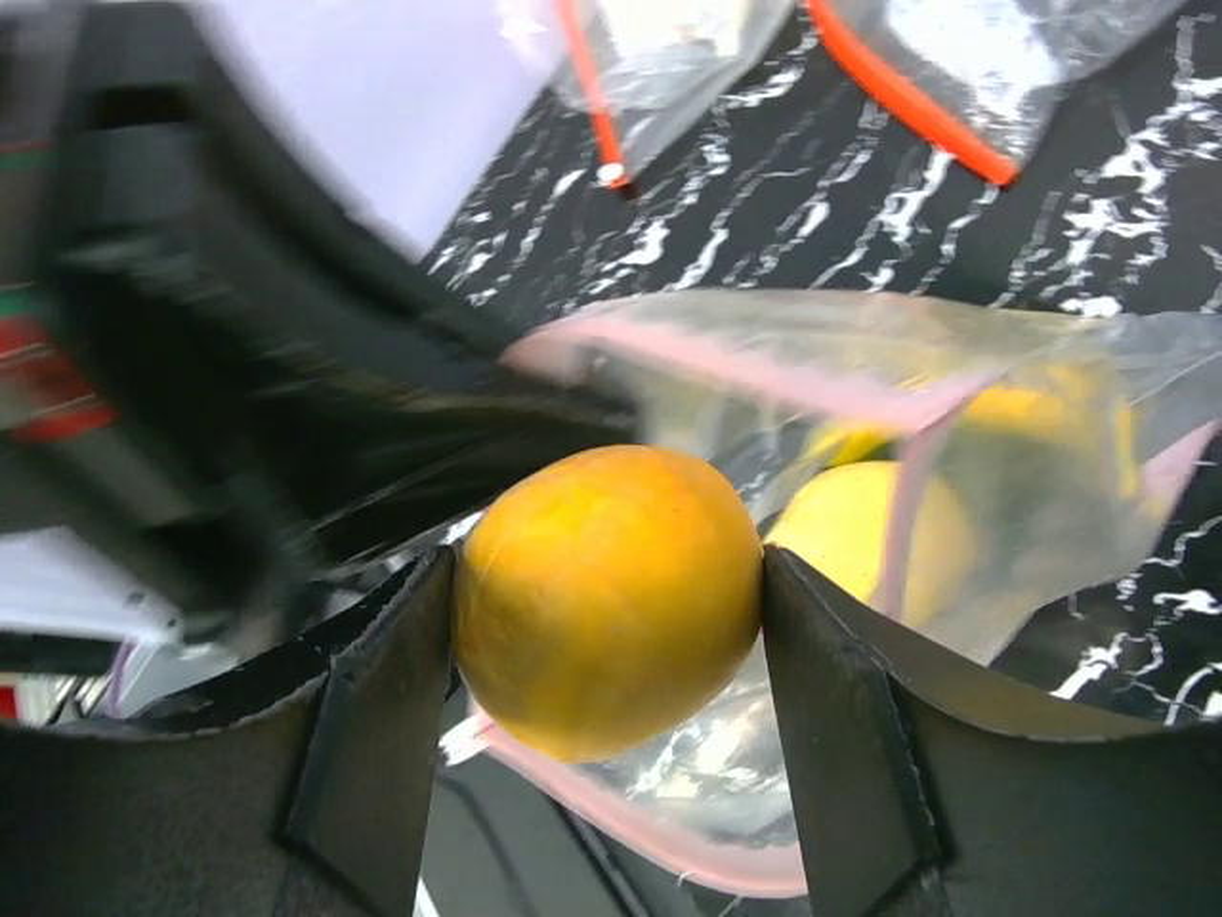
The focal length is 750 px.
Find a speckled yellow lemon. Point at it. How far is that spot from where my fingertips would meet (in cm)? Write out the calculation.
Where the fingertips would meet: pixel (609, 564), depth ≈ 14.9 cm
Speckled yellow lemon: pixel (608, 581), depth ≈ 12.3 cm
Ahead = object depth − fingertip depth = 12.3 − 14.9 = -2.6 cm
Right of the fingertips ≈ 0.0 cm
Down from the fingertips ≈ 0.0 cm
Distance = √(ahead² + right² + down²) = √((-2.6)² + 0.0² + 0.0²) = 2.6 cm
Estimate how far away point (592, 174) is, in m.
0.626
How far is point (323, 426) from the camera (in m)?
0.141
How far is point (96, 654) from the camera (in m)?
0.843
